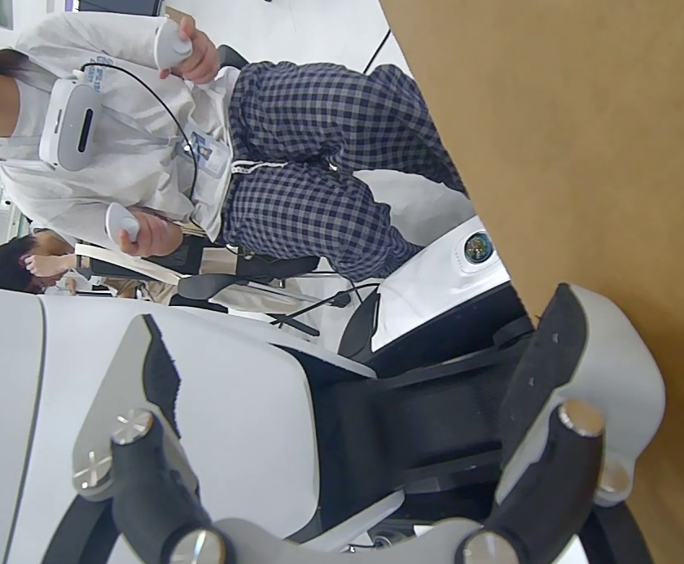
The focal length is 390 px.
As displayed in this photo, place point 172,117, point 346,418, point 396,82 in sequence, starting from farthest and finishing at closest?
point 172,117, point 396,82, point 346,418

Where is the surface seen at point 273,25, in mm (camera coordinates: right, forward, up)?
(-401, 2228, 1462)

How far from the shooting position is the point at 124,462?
73 mm

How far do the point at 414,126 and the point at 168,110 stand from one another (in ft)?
1.62

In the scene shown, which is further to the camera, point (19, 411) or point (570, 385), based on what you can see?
point (19, 411)

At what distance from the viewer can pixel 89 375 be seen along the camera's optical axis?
8.67 inches

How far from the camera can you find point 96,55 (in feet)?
2.44

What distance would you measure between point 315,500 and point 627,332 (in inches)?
11.47

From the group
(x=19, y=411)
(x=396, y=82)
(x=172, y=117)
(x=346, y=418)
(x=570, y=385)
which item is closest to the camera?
(x=570, y=385)

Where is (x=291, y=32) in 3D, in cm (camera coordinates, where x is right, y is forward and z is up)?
(-26.9, 203.5, 130.2)

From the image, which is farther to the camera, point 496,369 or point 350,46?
point 350,46

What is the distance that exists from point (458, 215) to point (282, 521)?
872 mm

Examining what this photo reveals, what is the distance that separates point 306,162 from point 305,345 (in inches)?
18.83

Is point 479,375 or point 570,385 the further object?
point 479,375

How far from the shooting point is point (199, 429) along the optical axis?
0.25 metres

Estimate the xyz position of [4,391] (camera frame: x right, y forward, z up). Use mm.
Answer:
(-167, 189, -54)

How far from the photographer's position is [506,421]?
0.312ft

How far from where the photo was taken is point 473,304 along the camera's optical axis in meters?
0.59

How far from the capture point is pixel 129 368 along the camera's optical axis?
0.315ft

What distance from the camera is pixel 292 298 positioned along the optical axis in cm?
114.0

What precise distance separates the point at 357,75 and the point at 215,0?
3193 millimetres

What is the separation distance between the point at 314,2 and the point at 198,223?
1.57 meters

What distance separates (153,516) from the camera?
64mm
